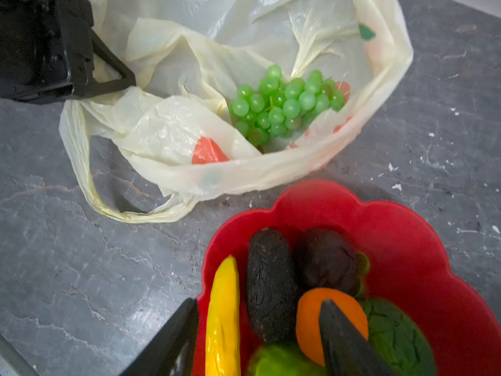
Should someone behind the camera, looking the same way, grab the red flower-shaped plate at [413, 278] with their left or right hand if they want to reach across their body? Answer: left
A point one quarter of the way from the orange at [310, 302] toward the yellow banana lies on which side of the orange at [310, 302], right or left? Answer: left
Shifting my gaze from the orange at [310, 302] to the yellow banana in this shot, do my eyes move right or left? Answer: left
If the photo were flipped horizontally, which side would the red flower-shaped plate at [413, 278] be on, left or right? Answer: left
